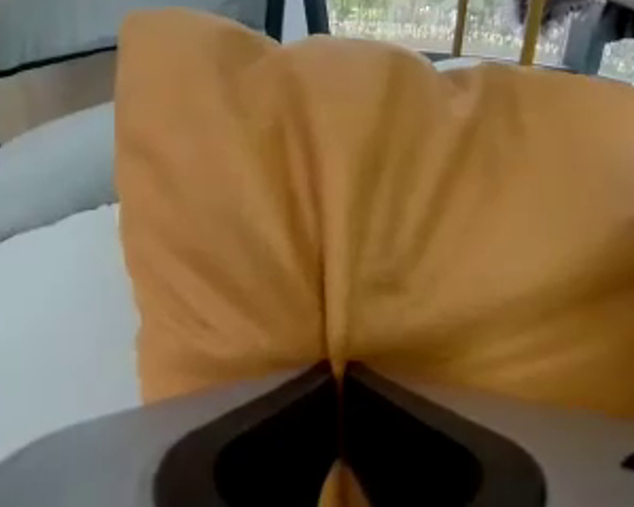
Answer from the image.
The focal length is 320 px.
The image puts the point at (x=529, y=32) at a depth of 0.306m.
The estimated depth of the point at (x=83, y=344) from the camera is 0.175m.
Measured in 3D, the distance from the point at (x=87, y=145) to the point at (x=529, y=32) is 0.529m.
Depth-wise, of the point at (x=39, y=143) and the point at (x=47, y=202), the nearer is the point at (x=47, y=202).
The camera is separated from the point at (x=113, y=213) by 0.206m.
